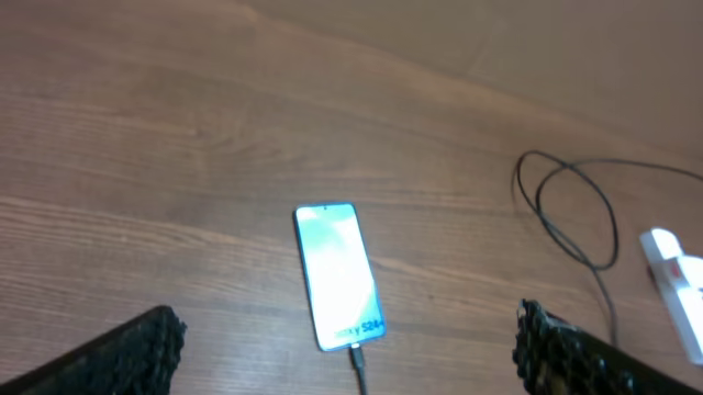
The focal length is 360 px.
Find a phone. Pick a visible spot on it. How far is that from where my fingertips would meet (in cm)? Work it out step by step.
Where the fingertips would meet: pixel (348, 324), depth ≈ 9.5 cm
Phone: pixel (345, 301), depth ≈ 37.9 cm
Forward = object depth - fingertip depth = 37.9 - 9.5 = 28.4 cm
Right of the fingertips ≈ -0.7 cm
Down from the fingertips ≈ 7.6 cm
Distance = √(forward² + right² + down²) = √(28.4² + (-0.7)² + 7.6²) = 29.4 cm
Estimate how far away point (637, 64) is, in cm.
62.3
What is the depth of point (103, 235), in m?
0.34
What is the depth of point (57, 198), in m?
0.34
